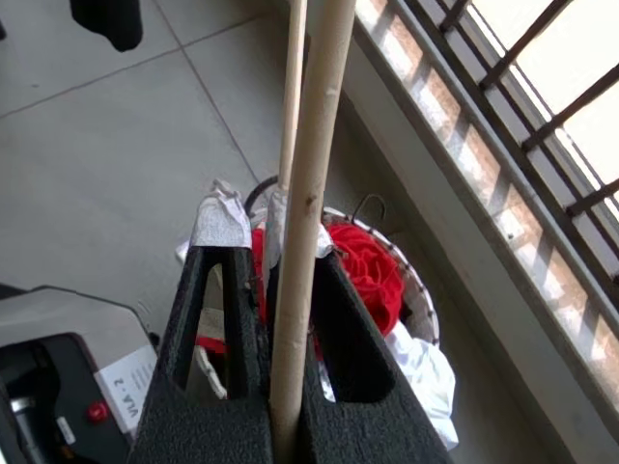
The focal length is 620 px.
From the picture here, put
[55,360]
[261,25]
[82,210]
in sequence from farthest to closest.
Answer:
1. [261,25]
2. [82,210]
3. [55,360]

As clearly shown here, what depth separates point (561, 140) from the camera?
3.568 feet

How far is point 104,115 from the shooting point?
52.12 inches

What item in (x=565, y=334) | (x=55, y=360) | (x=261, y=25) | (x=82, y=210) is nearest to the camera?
(x=55, y=360)

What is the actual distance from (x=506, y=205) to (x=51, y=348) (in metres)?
0.782

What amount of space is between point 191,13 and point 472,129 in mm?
713

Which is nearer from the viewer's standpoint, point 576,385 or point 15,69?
point 576,385

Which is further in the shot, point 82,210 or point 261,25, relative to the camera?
point 261,25

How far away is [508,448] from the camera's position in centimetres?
127.4

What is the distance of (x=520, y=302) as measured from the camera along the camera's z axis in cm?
114.5

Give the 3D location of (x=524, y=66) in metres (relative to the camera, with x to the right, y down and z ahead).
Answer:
(0.343, -0.272, 1.092)

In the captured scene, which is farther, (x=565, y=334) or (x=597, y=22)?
(x=565, y=334)

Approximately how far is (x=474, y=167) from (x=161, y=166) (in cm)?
62.0

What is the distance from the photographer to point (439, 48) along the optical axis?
3.815 ft

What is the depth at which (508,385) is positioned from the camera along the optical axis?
51.30 inches

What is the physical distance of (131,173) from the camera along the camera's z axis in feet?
4.248

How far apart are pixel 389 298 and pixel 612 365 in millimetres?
405

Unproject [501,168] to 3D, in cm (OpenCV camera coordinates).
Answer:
(32.1, -11.0, 114.3)

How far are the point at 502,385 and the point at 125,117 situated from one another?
953 millimetres

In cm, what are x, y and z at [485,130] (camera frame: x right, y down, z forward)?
(29.6, -17.6, 114.6)

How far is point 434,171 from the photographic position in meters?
1.200

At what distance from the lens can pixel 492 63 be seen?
1145 mm

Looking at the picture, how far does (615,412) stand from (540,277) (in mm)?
229
